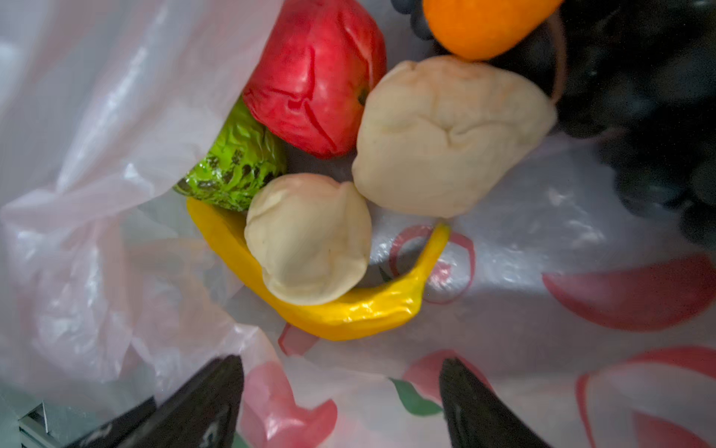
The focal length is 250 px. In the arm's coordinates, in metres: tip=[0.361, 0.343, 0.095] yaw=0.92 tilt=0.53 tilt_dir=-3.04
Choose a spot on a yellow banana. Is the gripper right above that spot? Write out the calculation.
Yellow banana: pixel (366, 311)
Going straight down, the gripper lands at: (374, 309)
Error right in the image ≈ -0.005 m
Error up in the image ≈ -0.002 m
Image right, in the arm's axes = (cos(yaw), sin(yaw)) = (cos(0.92), sin(0.92)) = (0.606, 0.796)
Image up, in the arm's axes = (-sin(yaw), cos(yaw)) = (-0.796, 0.606)
Move = error right · image right + error up · image up = -0.005 · (0.606, 0.796) + (-0.002) · (-0.796, 0.606) = (-0.001, -0.005) m
New position = tip + move = (0.361, 0.343) + (-0.001, -0.005) = (0.360, 0.338) m
Distance to move = √((-0.001)² + (-0.005)²) = 0.005 m
Lined up (within 0.02 m)? 0.005 < 0.02, so yes
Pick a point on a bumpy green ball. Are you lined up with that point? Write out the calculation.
Bumpy green ball: pixel (244, 161)
Going straight down, the gripper lands at: (374, 309)
Error right in the image ≈ -0.065 m
Error up in the image ≈ 0.079 m
Image right, in the arm's axes = (cos(yaw), sin(yaw)) = (cos(0.92), sin(0.92)) = (0.606, 0.796)
Image up, in the arm's axes = (-sin(yaw), cos(yaw)) = (-0.796, 0.606)
Move = error right · image right + error up · image up = -0.065 · (0.606, 0.796) + 0.079 · (-0.796, 0.606) = (-0.102, -0.004) m
New position = tip + move = (0.361, 0.343) + (-0.102, -0.004) = (0.259, 0.339) m
Distance to move = √((-0.102)² + (-0.004)²) = 0.102 m
Lined up (within 0.02 m)? 0.102 ≥ 0.02, so no
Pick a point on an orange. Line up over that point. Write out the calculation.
Orange: pixel (478, 28)
Going straight down, the gripper lands at: (374, 309)
Error right in the image ≈ 0.044 m
Error up in the image ≈ 0.112 m
Image right, in the arm's axes = (cos(yaw), sin(yaw)) = (cos(0.92), sin(0.92)) = (0.606, 0.796)
Image up, in the arm's axes = (-sin(yaw), cos(yaw)) = (-0.796, 0.606)
Move = error right · image right + error up · image up = 0.044 · (0.606, 0.796) + 0.112 · (-0.796, 0.606) = (-0.062, 0.103) m
New position = tip + move = (0.361, 0.343) + (-0.062, 0.103) = (0.299, 0.446) m
Distance to move = √((-0.062)² + 0.103²) = 0.120 m
Lined up before the move (within 0.02 m)? 0.120 ≥ 0.02, so no
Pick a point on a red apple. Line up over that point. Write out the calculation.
Red apple: pixel (319, 70)
Going straight down, the gripper lands at: (374, 309)
Error right in the image ≈ -0.015 m
Error up in the image ≈ 0.108 m
Image right, in the arm's axes = (cos(yaw), sin(yaw)) = (cos(0.92), sin(0.92)) = (0.606, 0.796)
Image up, in the arm's axes = (-sin(yaw), cos(yaw)) = (-0.796, 0.606)
Move = error right · image right + error up · image up = -0.015 · (0.606, 0.796) + 0.108 · (-0.796, 0.606) = (-0.095, 0.054) m
New position = tip + move = (0.361, 0.343) + (-0.095, 0.054) = (0.266, 0.397) m
Distance to move = √((-0.095)² + 0.054²) = 0.109 m
Lined up before the move (within 0.02 m)? 0.109 ≥ 0.02, so no
